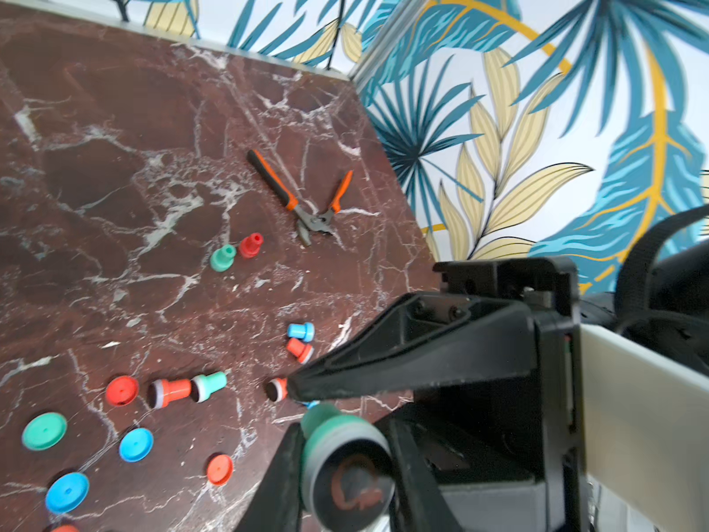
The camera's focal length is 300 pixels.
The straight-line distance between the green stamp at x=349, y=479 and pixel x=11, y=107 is 490 millimetres.
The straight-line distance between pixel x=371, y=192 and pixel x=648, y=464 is 623 millimetres.
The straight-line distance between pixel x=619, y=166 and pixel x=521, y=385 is 619 millimetres.
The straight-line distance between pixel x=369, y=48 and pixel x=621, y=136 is 579 millimetres.
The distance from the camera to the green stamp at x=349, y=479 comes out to 80 millimetres.
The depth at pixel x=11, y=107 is 313 millimetres.
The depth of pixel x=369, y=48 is 767 millimetres.
